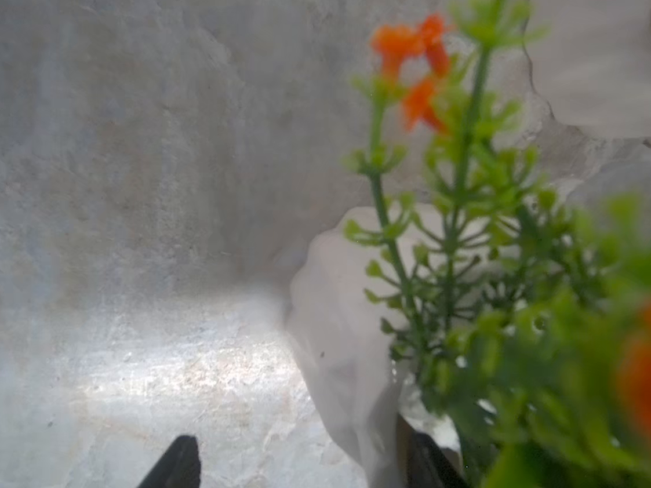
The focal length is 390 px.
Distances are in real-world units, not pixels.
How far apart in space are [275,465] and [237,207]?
4.28 inches

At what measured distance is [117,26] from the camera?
5.10 inches

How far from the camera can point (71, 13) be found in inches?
4.91

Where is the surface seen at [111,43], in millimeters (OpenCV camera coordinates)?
(-75, -66, 130)

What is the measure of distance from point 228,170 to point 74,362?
3.53 inches

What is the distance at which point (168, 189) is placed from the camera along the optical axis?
14.3cm

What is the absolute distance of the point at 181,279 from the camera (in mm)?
150

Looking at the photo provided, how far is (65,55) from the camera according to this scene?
0.414 feet

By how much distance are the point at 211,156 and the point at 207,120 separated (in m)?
0.012

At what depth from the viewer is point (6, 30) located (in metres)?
0.120

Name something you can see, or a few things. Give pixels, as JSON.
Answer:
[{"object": "orange-flowered pot", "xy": [341, 334]}]

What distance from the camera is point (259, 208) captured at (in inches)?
6.08

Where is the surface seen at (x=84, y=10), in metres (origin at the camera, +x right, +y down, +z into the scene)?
(-0.083, -0.075, 0.126)

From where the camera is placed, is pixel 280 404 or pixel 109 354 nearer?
pixel 109 354

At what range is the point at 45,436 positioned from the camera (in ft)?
0.474

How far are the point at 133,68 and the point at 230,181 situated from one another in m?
0.050

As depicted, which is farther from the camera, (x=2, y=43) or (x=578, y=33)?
(x=578, y=33)

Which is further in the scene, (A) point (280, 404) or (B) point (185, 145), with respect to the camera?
(A) point (280, 404)
